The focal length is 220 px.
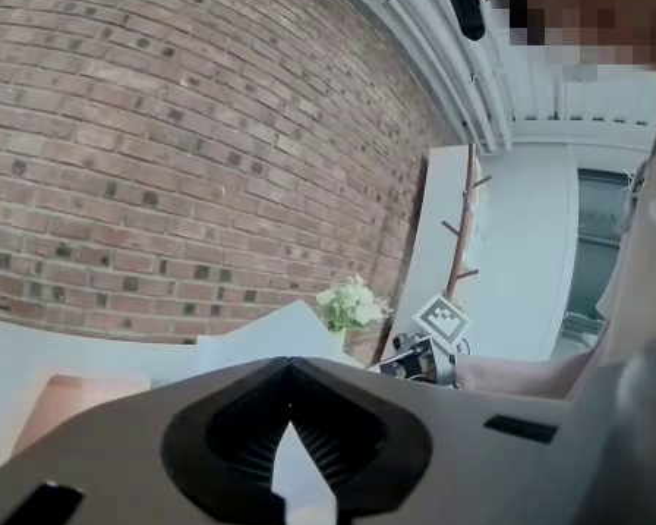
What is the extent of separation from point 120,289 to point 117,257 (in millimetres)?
88

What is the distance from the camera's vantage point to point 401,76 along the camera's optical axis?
1.10 m

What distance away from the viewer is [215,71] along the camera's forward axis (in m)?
0.46

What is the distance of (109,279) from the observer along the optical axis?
398mm

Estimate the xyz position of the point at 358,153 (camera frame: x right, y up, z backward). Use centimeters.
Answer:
(14.4, 48.2, -92.4)

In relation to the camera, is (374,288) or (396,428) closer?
(396,428)

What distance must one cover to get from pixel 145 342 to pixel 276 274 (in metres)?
0.47

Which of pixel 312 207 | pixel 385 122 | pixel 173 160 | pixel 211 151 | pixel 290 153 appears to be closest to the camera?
pixel 173 160

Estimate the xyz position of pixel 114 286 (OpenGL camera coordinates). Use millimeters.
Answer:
(-540, -72, -412)

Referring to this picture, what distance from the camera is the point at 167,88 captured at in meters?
0.39

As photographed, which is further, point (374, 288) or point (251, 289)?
point (374, 288)

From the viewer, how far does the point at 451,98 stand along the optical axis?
1.59 metres

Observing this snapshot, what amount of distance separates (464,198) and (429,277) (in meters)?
0.51

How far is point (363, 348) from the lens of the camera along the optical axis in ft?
4.23

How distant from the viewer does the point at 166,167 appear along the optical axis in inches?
17.51

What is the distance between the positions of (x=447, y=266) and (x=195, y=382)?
1.31 metres

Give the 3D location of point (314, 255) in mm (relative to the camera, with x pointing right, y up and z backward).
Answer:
(-54, 26, -864)

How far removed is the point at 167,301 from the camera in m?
0.52

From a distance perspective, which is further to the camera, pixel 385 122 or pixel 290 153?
pixel 385 122

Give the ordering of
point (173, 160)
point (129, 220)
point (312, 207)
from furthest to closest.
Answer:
point (312, 207), point (173, 160), point (129, 220)

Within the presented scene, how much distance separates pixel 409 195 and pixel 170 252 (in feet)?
4.18

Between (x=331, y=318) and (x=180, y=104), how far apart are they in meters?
0.70

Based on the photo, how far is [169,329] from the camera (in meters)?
0.53
